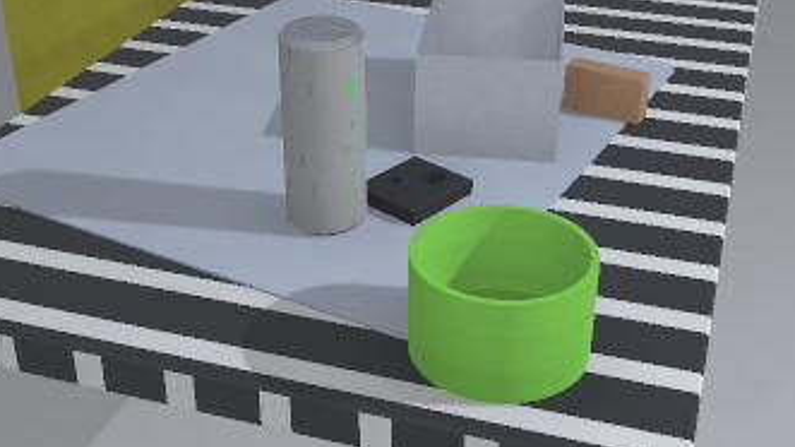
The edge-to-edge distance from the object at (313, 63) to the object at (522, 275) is 9.7 centimetres.
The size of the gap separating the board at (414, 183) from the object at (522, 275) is 8.7 centimetres.
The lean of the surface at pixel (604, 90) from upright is 0 deg.
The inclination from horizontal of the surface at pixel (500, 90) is 90 deg.
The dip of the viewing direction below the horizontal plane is 30 deg.
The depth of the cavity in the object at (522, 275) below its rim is 5.5 centimetres.
